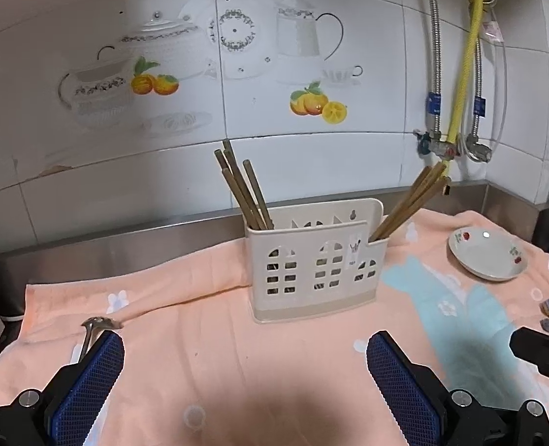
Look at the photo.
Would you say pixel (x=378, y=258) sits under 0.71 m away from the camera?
Yes.
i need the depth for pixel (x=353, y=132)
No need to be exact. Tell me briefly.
Approximately 0.48 m.
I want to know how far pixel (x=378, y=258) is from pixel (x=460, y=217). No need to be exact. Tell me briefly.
Close to 0.33 m.
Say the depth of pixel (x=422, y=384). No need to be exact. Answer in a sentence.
Its depth is about 0.07 m.
